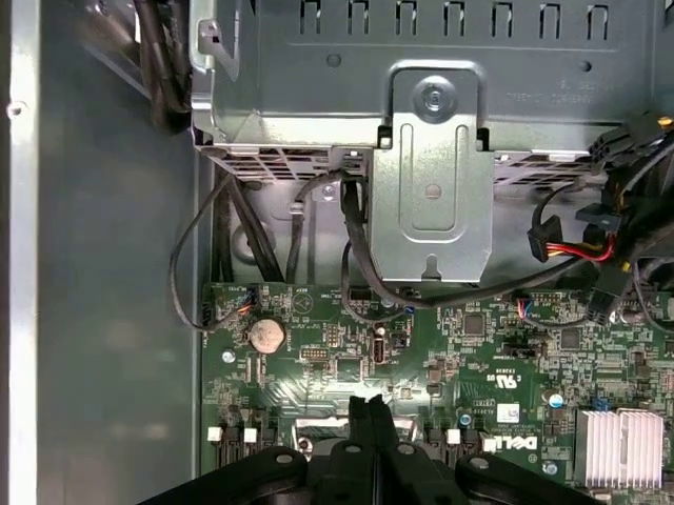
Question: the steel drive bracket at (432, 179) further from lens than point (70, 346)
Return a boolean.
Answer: true

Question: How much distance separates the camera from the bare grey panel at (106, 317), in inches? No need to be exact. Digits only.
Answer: 6

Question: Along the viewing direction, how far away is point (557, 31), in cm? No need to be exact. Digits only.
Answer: 16

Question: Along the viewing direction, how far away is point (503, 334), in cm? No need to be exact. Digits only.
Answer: 25

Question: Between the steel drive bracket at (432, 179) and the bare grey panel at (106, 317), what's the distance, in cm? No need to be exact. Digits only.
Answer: 14

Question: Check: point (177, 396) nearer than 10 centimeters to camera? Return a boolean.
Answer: false

